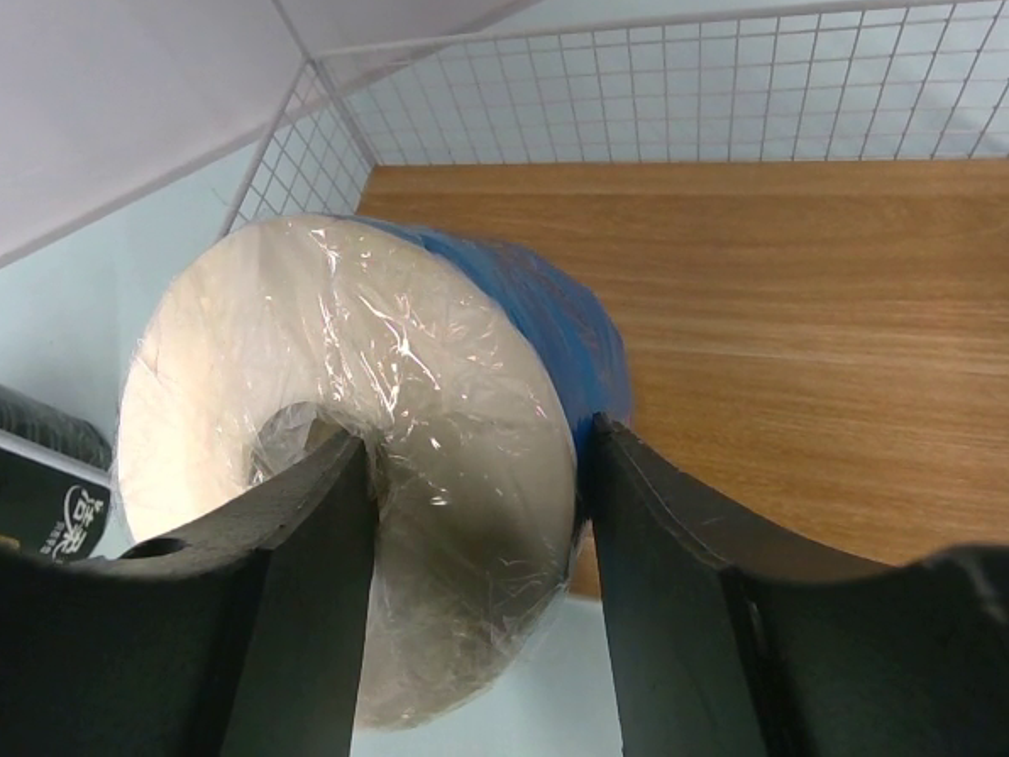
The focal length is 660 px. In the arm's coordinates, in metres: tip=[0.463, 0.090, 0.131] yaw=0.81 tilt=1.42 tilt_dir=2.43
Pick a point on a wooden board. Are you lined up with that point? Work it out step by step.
Wooden board: at (818, 317)
Going straight down, the gripper lands at: (484, 430)
Gap right in the image ≈ 0.099 m
Gap up in the image ≈ 0.077 m
Image right, in the arm's axes = (cos(yaw), sin(yaw)) = (cos(0.81), sin(0.81)) = (0.689, 0.724)
Image up, in the arm's axes = (-sin(yaw), cos(yaw)) = (-0.724, 0.689)
Move = gap right * image right + gap up * image up = 0.099 * (0.689, 0.724) + 0.077 * (-0.724, 0.689) = (0.012, 0.125) m
Target = tip + move = (0.463, 0.090) + (0.012, 0.125) = (0.475, 0.215) m
Distance to move = sqrt(0.012^2 + 0.125^2) = 0.126 m
Lined up (within 0.02 m)? 0.126 >= 0.02, so no
